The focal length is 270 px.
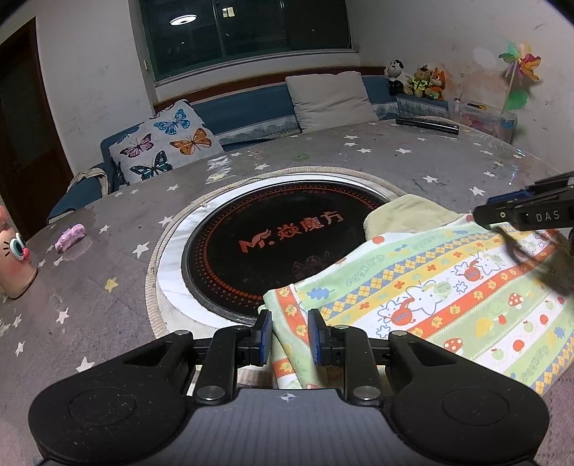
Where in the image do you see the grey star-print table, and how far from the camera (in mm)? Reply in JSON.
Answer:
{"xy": [108, 315], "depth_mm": 213}

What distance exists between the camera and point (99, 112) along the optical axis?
1375 mm

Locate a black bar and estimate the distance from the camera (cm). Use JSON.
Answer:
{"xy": [427, 125], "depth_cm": 54.1}

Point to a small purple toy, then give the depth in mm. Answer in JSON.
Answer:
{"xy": [70, 237], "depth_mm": 333}

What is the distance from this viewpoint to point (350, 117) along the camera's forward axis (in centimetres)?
168.9

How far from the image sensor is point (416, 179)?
1.084ft

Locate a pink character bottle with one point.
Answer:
(14,258)

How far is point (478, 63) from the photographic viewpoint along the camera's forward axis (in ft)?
3.625

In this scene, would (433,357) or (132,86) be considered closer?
(433,357)

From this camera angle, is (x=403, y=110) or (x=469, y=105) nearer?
(x=469, y=105)

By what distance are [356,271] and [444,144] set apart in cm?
43.2

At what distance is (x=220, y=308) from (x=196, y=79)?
2502 mm

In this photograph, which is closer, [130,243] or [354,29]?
[130,243]

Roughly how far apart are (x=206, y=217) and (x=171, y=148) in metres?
1.322

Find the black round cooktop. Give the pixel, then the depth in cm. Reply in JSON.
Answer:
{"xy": [273, 244], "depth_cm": 27.1}

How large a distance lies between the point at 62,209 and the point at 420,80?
257.0 centimetres

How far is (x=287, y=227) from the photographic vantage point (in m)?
0.290

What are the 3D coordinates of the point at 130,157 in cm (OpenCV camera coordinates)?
(-94.6, -55.8, 131.1)

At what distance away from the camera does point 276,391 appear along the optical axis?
6.1cm

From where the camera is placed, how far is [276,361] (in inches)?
5.96

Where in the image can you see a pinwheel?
(528,64)

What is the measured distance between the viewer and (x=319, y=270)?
23.0 centimetres

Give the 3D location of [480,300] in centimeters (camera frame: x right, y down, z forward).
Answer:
(13.0, 3.4, 14.5)
